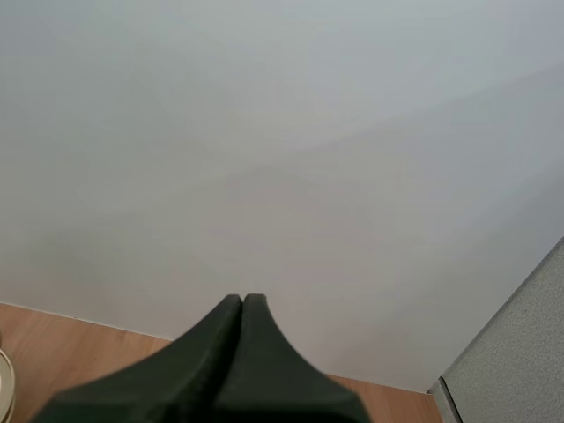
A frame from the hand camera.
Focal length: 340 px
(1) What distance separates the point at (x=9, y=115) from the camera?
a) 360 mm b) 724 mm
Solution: a
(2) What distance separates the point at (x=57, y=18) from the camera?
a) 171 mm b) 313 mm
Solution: b
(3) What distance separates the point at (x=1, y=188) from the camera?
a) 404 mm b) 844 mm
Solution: a
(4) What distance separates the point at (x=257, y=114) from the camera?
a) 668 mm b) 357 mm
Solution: b
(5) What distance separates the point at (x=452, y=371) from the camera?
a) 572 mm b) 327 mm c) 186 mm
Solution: a
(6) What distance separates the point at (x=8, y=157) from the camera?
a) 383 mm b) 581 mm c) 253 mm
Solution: a
